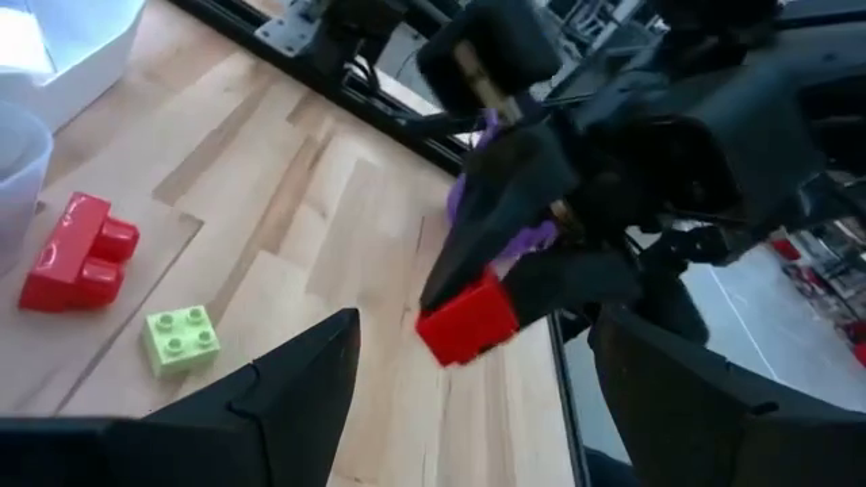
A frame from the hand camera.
If the small red block located at <470, 325> shifted slightly left in the frame, would the horizontal distance between the small red block located at <470, 325> and the larger red block located at <76, 272> shrink?

yes

If you nudge a selection box from the small red block located at <470, 325> to the green block located at <179, 336> on this image using arrow keys, do you press left or right?

left

If a wipe transition reveals the image starting from the left edge, is the gripper revealed before or after the larger red block located at <76, 272>?

after

If the larger red block located at <76, 272> and the small red block located at <470, 325> were towed in a line straight toward the camera, would the small red block located at <470, 325> be in front?

yes

